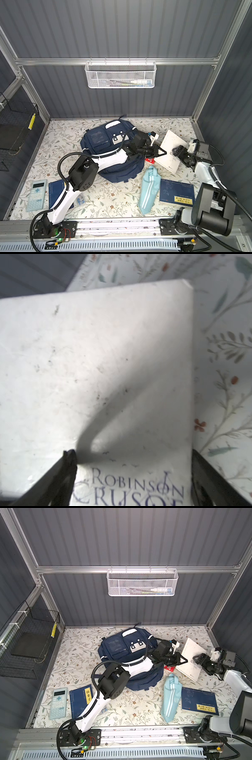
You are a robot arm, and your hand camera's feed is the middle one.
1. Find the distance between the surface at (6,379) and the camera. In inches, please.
About 4.0 in from the camera.
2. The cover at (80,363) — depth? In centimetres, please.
9.0 cm or so.
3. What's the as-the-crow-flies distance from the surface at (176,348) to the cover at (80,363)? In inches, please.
They're about 2.3 in apart.
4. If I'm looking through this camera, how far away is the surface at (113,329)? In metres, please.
Around 0.084 m.
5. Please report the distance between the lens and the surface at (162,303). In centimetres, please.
Looks like 7.7 cm.
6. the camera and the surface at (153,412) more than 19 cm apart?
no
